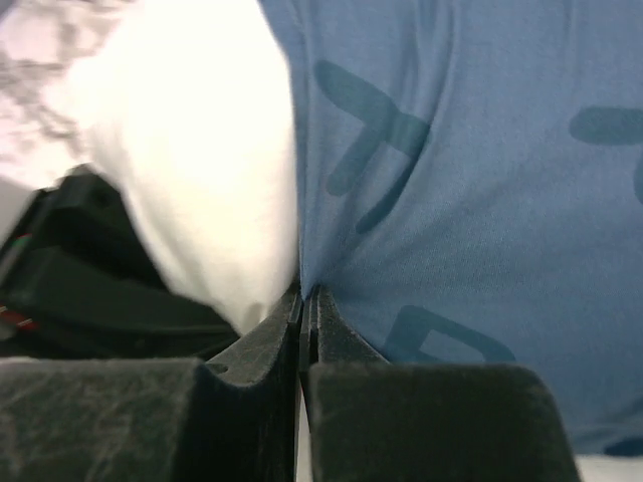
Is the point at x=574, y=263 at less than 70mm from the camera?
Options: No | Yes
No
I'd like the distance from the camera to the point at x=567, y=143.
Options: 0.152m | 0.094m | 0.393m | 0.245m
0.152m
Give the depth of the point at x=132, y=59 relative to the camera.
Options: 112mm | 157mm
157mm
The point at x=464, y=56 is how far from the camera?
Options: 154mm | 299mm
154mm
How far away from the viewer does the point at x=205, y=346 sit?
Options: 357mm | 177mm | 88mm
177mm
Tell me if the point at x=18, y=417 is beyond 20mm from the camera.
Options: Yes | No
Yes
